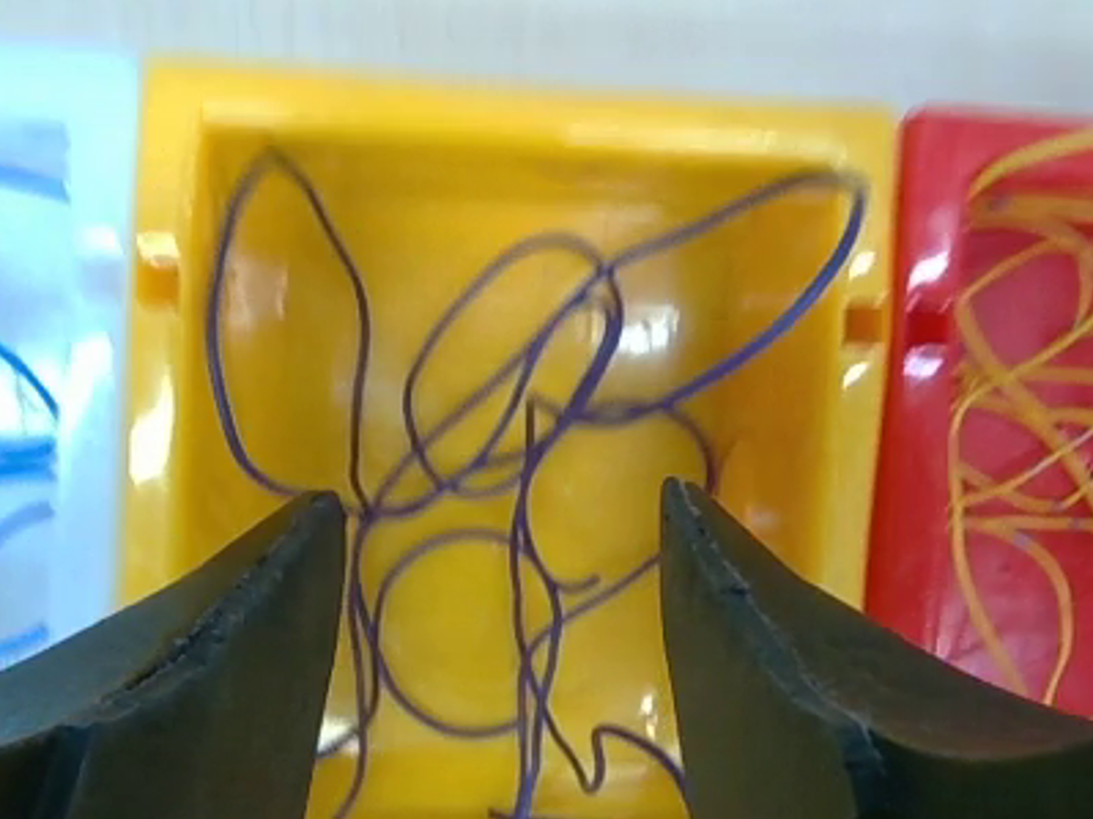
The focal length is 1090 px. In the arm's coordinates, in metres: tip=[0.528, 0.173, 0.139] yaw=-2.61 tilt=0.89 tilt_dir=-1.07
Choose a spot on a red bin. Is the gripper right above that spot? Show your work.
Red bin: at (943, 149)
Spot straight below the gripper: (499, 461)
Error right in the picture ≈ 0.072 m
Error up in the picture ≈ 0.054 m
Picture right, in the arm's axes = (cos(yaw), sin(yaw)) = (cos(-2.61), sin(-2.61)) = (-0.862, -0.507)
Picture up, in the arm's axes = (-sin(yaw), cos(yaw)) = (0.507, -0.862)
Move = error right * picture right + error up * picture up = 0.072 * (-0.862, -0.507) + 0.054 * (0.507, -0.862) = (-0.035, -0.083) m
Goal = tip + move = (0.528, 0.173) + (-0.035, -0.083) = (0.493, 0.090) m
Length of the move = sqrt((-0.035)^2 + (-0.083)^2) = 0.090 m
Lined up (within 0.02 m)? 0.090 >= 0.02, so no
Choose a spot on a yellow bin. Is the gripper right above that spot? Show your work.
Yellow bin: at (508, 119)
Spot straight below the gripper: (499, 461)
Error right in the picture ≈ 0.002 m
Error up in the picture ≈ 0.059 m
Picture right, in the arm's axes = (cos(yaw), sin(yaw)) = (cos(-2.61), sin(-2.61)) = (-0.862, -0.507)
Picture up, in the arm's axes = (-sin(yaw), cos(yaw)) = (0.507, -0.862)
Move = error right * picture right + error up * picture up = 0.002 * (-0.862, -0.507) + 0.059 * (0.507, -0.862) = (0.028, -0.052) m
Goal = tip + move = (0.528, 0.173) + (0.028, -0.052) = (0.556, 0.121) m
Length of the move = sqrt(0.028^2 + (-0.052)^2) = 0.059 m
Lined up (within 0.02 m)? 0.059 >= 0.02, so no
